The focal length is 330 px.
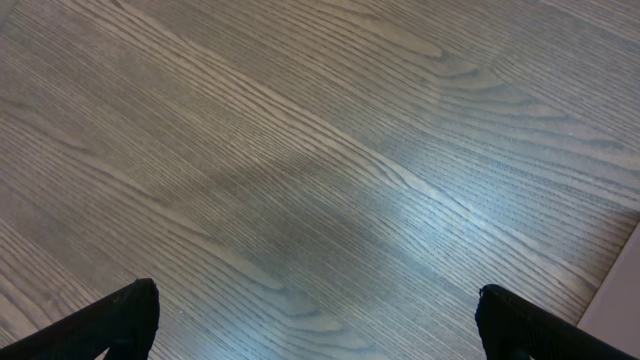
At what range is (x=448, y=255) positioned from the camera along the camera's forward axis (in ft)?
1.006

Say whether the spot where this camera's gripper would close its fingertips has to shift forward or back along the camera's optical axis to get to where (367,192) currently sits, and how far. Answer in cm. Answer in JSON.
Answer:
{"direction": "forward", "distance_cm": 22.6}

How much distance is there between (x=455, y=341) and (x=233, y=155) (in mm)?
282

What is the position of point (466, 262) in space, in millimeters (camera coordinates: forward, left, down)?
(304, -136, 76)

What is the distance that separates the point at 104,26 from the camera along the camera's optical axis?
373 mm

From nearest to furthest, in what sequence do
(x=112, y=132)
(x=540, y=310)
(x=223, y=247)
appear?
(x=540, y=310)
(x=223, y=247)
(x=112, y=132)

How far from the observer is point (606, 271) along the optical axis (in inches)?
11.41

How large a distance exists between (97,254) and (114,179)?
3.27 inches

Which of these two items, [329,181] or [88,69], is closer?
[329,181]

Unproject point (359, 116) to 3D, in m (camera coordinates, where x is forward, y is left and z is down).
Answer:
(0.328, -0.038, -0.065)

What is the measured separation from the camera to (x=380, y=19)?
0.335m

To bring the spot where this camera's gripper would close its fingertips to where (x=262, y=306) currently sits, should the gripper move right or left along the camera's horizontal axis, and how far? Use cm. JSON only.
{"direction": "left", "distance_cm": 5.8}

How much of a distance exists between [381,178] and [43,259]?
0.380 meters

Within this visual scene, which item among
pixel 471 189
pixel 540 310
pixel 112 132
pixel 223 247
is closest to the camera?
pixel 540 310

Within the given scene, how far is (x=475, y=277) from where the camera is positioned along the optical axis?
30.2 centimetres

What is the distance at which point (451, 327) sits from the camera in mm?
301

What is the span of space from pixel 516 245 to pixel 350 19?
277 mm

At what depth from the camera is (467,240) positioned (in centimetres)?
30.6

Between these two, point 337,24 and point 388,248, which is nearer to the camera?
point 388,248

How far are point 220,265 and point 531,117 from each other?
0.339 metres

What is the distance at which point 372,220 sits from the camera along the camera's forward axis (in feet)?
1.043

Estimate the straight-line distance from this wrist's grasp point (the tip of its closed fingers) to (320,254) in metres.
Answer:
0.229

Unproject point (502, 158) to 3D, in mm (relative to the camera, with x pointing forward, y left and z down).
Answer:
(309, -173, -22)

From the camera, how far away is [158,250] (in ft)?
1.120

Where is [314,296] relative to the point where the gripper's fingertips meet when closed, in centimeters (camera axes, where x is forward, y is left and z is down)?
(22.3, 0.6, 7.9)

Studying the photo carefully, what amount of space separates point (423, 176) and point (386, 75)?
10.9 centimetres

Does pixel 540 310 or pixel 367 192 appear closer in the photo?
pixel 540 310
